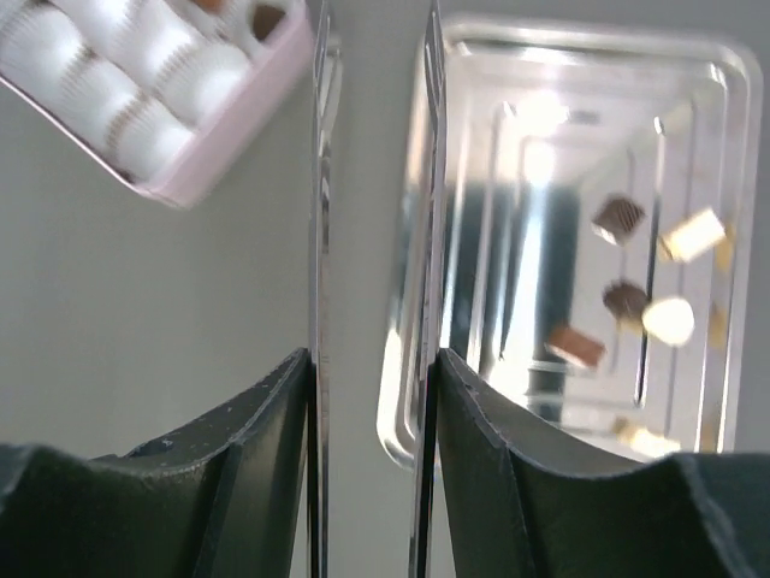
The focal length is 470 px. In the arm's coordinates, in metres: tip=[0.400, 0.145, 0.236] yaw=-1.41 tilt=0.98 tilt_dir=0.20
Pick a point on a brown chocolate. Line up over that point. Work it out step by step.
Brown chocolate: at (619, 217)
Going straight down, the gripper lands at: (389, 349)
Offset right in the image ≈ 0.175 m
Offset up in the image ≈ 0.100 m
Image right, in the arm's axes = (cos(yaw), sin(yaw)) = (cos(-1.41), sin(-1.41)) = (0.160, -0.987)
Image up, in the arm's axes = (-sin(yaw), cos(yaw)) = (0.987, 0.160)
Move = offset right × image right + offset up × image up = 0.175 × (0.160, -0.987) + 0.100 × (0.987, 0.160) = (0.127, -0.157) m
New position = tip + move = (0.400, 0.145) + (0.127, -0.157) = (0.527, -0.012) m
Length of the move = √(0.127² + (-0.157)²) = 0.202 m
Lined up before the move (within 0.02 m)? 0.202 ≥ 0.02, so no
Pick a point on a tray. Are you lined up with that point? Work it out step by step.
Tray: at (570, 114)
Going straight down, the gripper lands at: (389, 349)
Offset right in the image ≈ 0.141 m
Offset up in the image ≈ 0.182 m
Image right, in the arm's axes = (cos(yaw), sin(yaw)) = (cos(-1.41), sin(-1.41)) = (0.160, -0.987)
Image up, in the arm's axes = (-sin(yaw), cos(yaw)) = (0.987, 0.160)
Move = offset right × image right + offset up × image up = 0.141 × (0.160, -0.987) + 0.182 × (0.987, 0.160) = (0.202, -0.110) m
New position = tip + move = (0.400, 0.145) + (0.202, -0.110) = (0.602, 0.035) m
Length of the move = √(0.202² + (-0.110)²) = 0.230 m
Lined up (within 0.02 m)? 0.230 ≥ 0.02, so no
